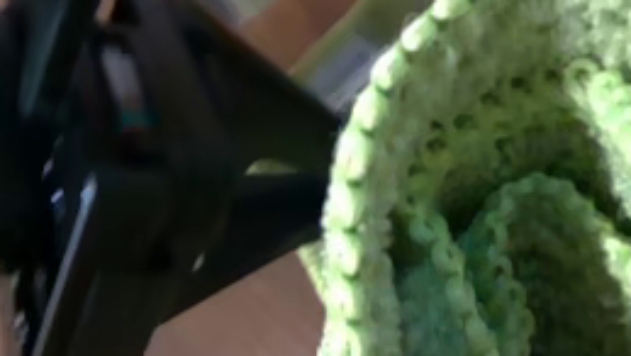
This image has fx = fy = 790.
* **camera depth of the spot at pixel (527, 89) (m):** 0.085
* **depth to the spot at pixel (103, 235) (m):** 0.134
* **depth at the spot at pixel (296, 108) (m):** 0.192
